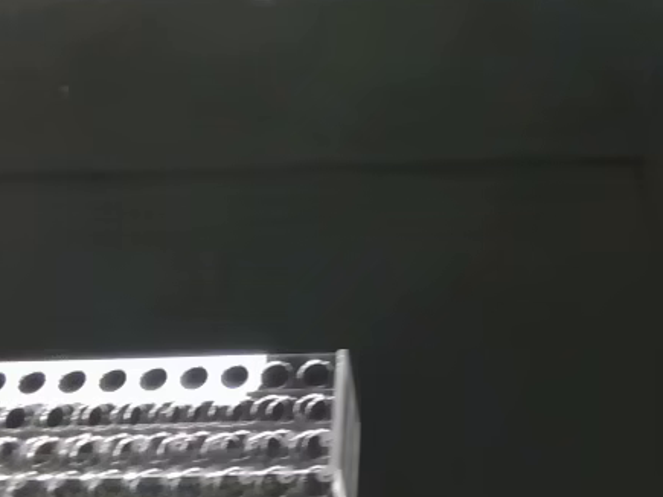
[request] Which is nearest the camera out of point [575, 110] and point [561, 266]?
[reply] point [561, 266]
[request] Which is nearest the camera out of point [169, 84] and point [95, 447]?
[reply] point [95, 447]
[request] Which is nearest the camera out of point [650, 308] and point [172, 183]?
[reply] point [650, 308]
[request] How far does the camera sit from point [9, 61]?
[reply] 0.960 metres
